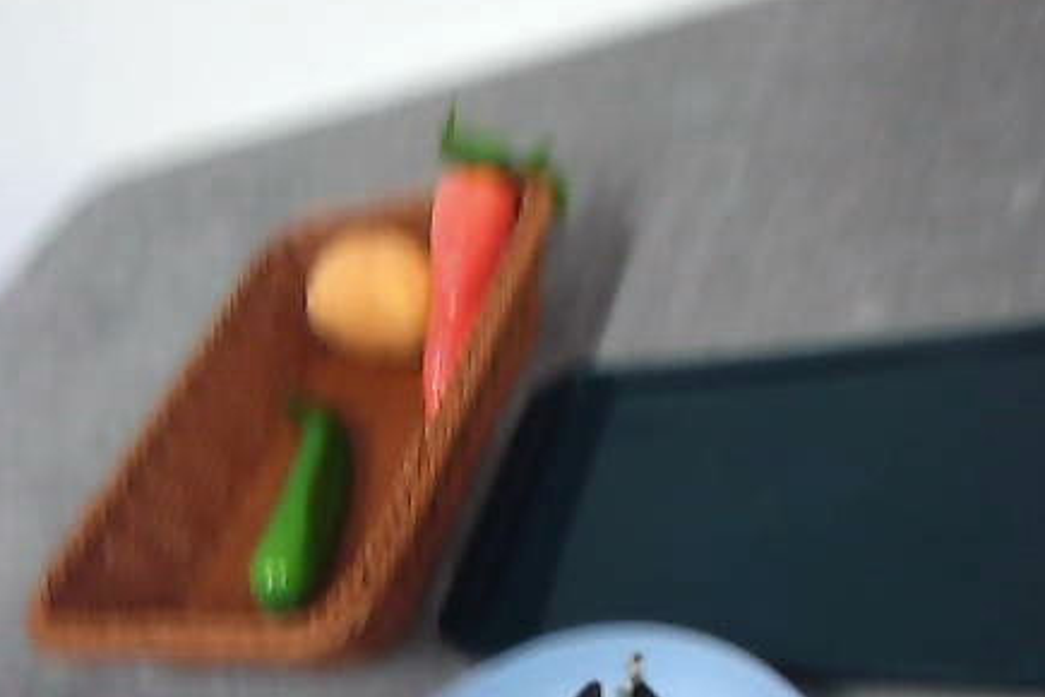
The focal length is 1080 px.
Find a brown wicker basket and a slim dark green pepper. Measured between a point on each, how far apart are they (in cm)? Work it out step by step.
Brown wicker basket: pixel (150, 575), depth ≈ 53.2 cm
Slim dark green pepper: pixel (299, 539), depth ≈ 48.4 cm
Offset in the image plane ≈ 8.9 cm
Depth offset = 53.2 − 48.4 = 4.8 cm
Straight-line distance = √(offset in the image plane² + depth offset²) = √(8.9² + 4.8²) = 10.1 cm
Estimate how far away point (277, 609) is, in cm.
47.9
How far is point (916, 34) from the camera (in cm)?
60.0
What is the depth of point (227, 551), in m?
0.56
